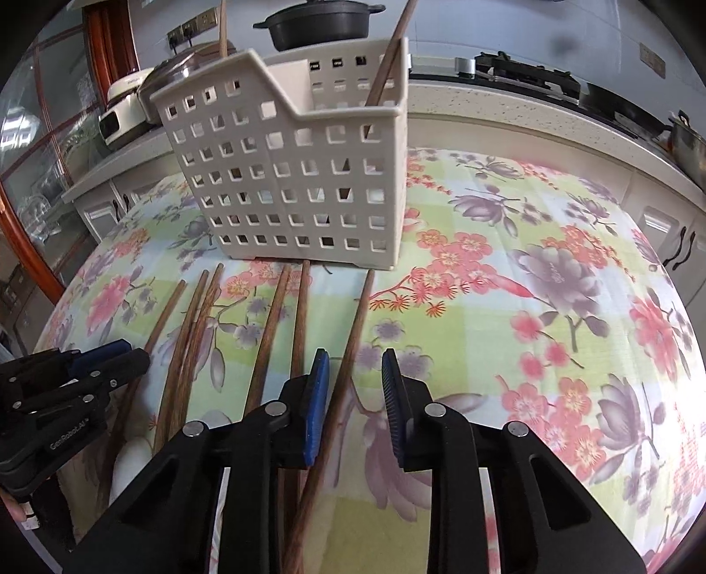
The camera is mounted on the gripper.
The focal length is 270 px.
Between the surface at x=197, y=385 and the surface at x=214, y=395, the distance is 16 mm.
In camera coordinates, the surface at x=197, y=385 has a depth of 139 mm.
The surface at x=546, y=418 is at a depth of 106 mm.
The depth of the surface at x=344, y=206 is 148 mm.
